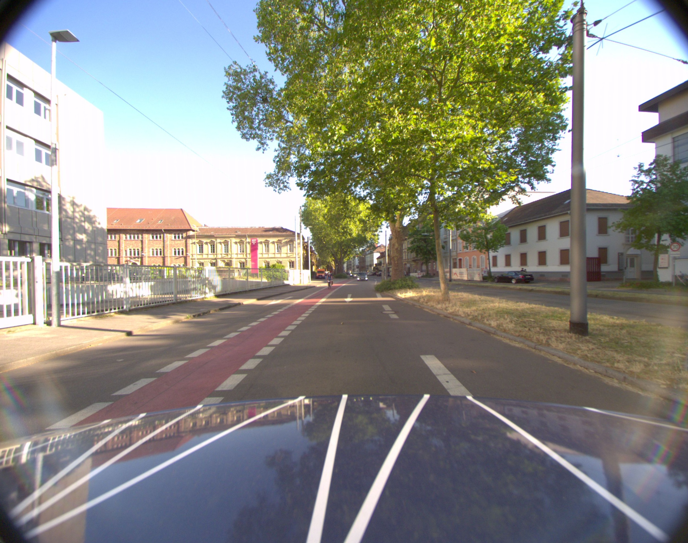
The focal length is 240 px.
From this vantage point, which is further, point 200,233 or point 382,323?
point 200,233

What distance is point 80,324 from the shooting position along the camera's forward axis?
26.1 feet

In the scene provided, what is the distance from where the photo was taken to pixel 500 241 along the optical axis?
3202cm

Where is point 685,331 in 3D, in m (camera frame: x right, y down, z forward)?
(9.06, 1.52, 6.43)

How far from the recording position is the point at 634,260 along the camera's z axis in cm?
2675

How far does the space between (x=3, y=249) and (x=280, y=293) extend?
24057mm

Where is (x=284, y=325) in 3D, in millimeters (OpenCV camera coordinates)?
(-1978, 1661, 7810)

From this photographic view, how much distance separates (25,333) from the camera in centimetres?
671

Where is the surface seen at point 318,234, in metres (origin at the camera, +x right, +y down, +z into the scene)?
(-6.63, -9.79, 59.08)

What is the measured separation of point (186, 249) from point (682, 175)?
6825cm

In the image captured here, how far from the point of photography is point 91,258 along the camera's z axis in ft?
92.7

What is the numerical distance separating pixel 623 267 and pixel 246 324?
38.4 m

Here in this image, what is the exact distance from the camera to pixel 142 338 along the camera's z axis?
23.1 feet

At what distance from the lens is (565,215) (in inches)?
1090

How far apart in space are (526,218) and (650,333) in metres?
34.5

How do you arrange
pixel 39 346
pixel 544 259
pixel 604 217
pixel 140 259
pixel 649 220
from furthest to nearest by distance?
pixel 140 259, pixel 544 259, pixel 604 217, pixel 649 220, pixel 39 346

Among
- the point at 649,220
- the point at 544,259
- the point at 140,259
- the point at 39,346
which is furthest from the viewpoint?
the point at 140,259

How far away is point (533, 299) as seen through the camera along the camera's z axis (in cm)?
1341

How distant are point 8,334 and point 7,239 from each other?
82.1 feet

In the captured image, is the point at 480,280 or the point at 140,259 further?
the point at 140,259

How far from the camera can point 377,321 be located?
7.97 meters

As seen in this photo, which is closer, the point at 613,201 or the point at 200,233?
the point at 613,201

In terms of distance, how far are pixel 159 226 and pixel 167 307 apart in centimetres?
5334
